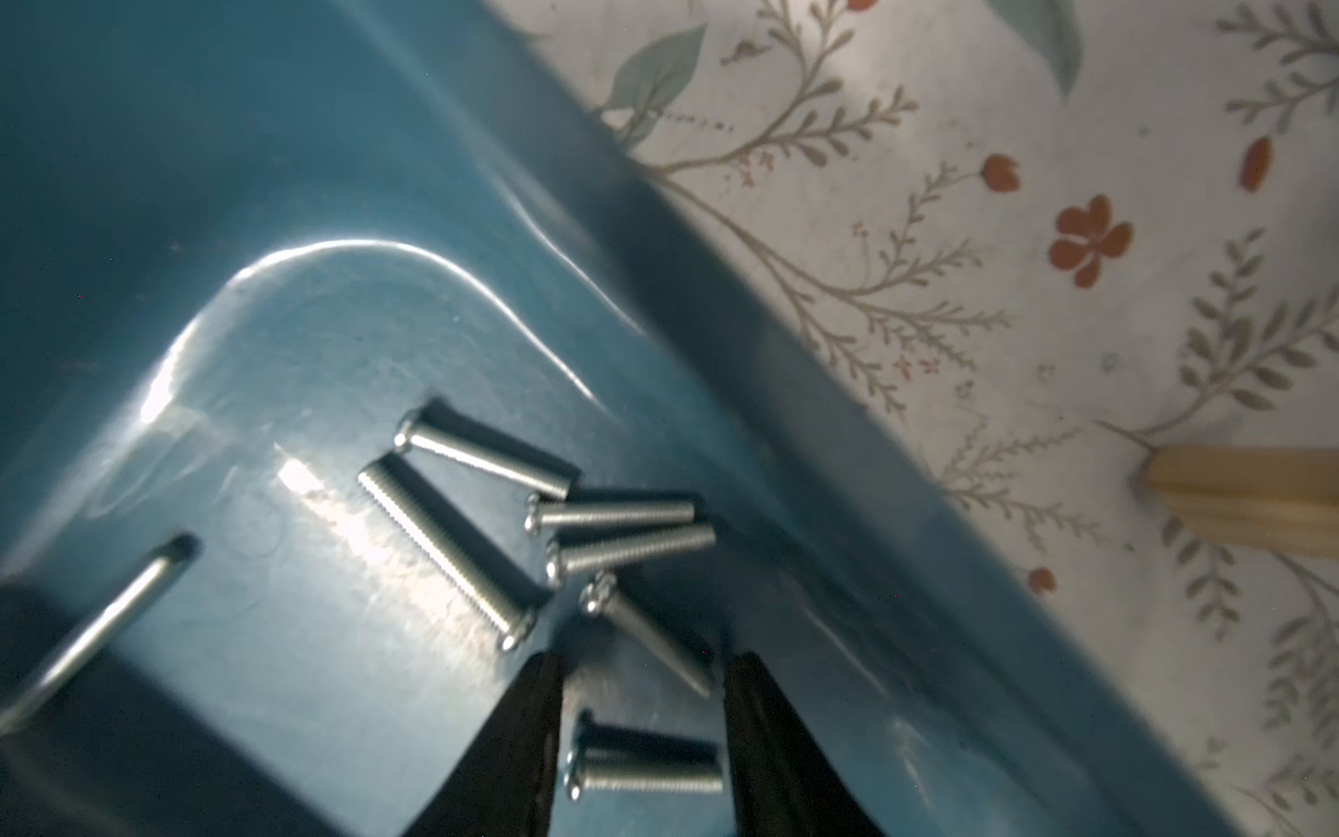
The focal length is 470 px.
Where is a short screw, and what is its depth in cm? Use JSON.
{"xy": [657, 513], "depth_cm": 9.5}
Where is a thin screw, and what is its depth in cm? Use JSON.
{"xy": [513, 620], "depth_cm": 9.5}
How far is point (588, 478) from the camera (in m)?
0.095
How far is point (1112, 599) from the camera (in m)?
0.112
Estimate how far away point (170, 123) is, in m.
0.078
